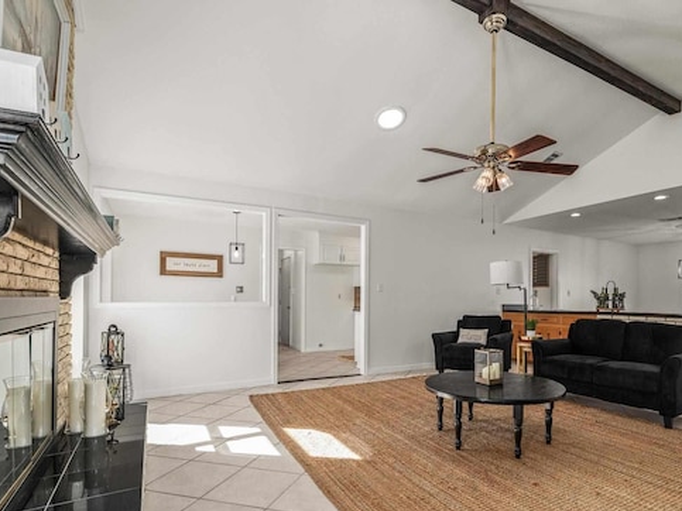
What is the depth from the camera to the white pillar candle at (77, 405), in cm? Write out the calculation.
Edge pixels: (76, 377), (76, 433)
True size across the line of sight: about 30.3 cm
Size in the image = 433 - 377 = 56 px
Focal length: about 430 px
Depth = focal length * true size / size in the image = 430 * 30.3 / 56 = 232.7 cm
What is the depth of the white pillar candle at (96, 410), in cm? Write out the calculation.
Edge pixels: (95, 376), (94, 437)
True size across the line of sight: about 31.9 cm
Size in the image = sqrt((95 - 94)^2 + (437 - 376)^2) = 61 px
Depth = focal length * true size / size in the image = 430 * 31.9 / 61 = 224.9 cm
